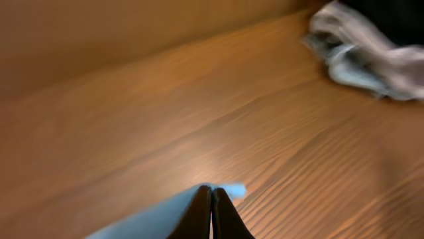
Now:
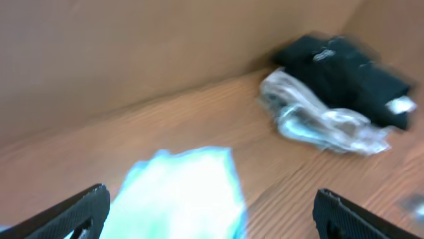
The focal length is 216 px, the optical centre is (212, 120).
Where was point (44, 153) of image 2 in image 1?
[80, 95]
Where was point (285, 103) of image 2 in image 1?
[339, 42]
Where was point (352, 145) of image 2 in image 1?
[420, 91]
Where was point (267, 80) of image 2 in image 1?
[319, 15]
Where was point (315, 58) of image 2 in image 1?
out of view
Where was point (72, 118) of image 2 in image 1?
[104, 58]
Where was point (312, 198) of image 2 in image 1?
[365, 149]
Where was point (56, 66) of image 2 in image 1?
out of view
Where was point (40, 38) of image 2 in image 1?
out of view
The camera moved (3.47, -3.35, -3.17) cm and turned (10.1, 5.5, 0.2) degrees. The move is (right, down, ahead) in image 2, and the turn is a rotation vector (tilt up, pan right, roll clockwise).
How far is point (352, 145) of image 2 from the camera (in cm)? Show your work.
In image 1: (420, 91)
Lens distortion: small
With the camera's turn undone = (420, 91) rotated by (-10.1, -5.5, -0.2) degrees = (382, 129)
Parallax in x = 382 - 352 = 30 px
Pixels from centre = 382 - 212 = 170 px
Depth = (focal length * move right - pixels from centre * move ahead) / parallax = (216 * 3.47 - 170 * (-3.17)) / 30 = (749.52 - (-538.9)) / 30 = 1288.42 / 30 = 42.9 cm
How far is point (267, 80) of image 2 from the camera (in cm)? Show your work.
In image 1: (319, 15)
Lens distortion: small
With the camera's turn undone = (319, 15) rotated by (-10.1, -5.5, -0.2) degrees = (288, 62)
Parallax in x = 288 - 267 = 21 px
Pixels from centre = 288 - 212 = 76 px
Depth = (focal length * move right - pixels from centre * move ahead) / parallax = (216 * 3.47 - 76 * (-3.17)) / 21 = (749.52 - (-240.92)) / 21 = 990.44 / 21 = 47.2 cm
